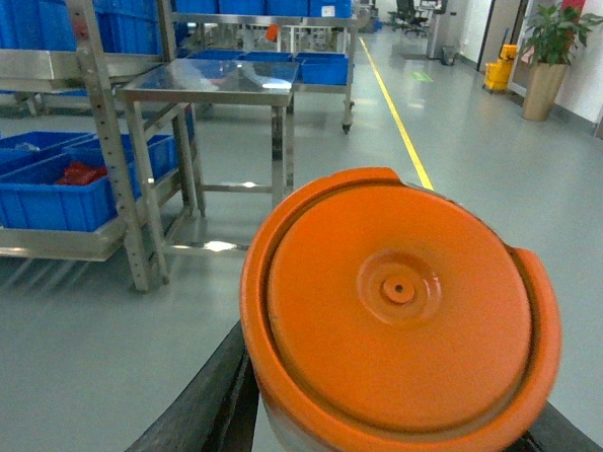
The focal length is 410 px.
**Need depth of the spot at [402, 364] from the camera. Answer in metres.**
The spot at [402, 364] has a depth from the camera of 0.063m.

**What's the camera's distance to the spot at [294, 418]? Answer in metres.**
Measured from the camera, the spot at [294, 418] is 0.062m away.

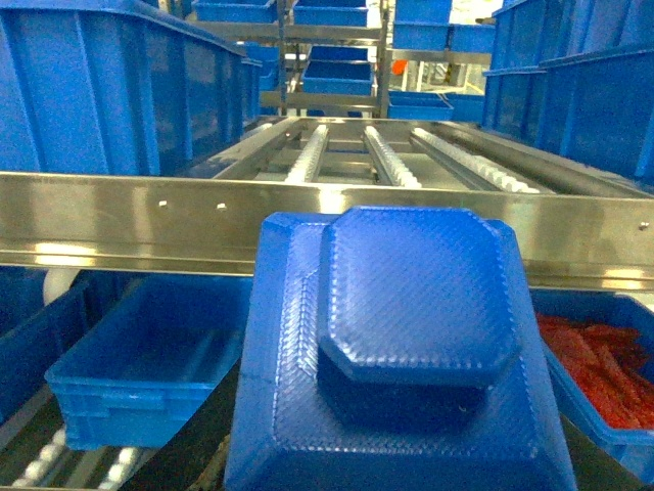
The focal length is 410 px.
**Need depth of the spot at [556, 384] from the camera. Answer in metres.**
The spot at [556, 384] has a depth from the camera of 0.749m.

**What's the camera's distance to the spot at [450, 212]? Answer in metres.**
Measured from the camera, the spot at [450, 212] is 0.068m away.

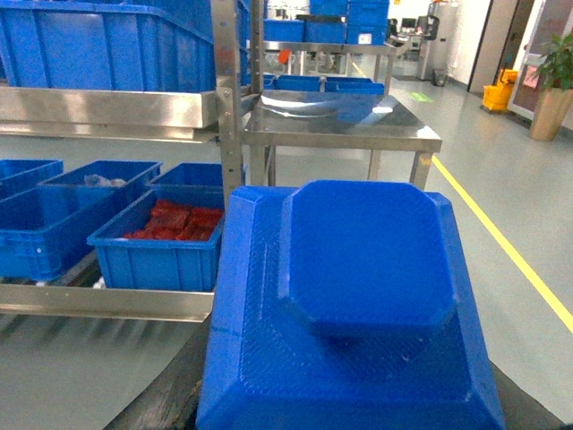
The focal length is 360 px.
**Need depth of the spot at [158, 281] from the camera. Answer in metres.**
The spot at [158, 281] has a depth from the camera of 1.040m.

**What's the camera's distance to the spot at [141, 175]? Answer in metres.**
Measured from the camera, the spot at [141, 175] is 1.585m away.

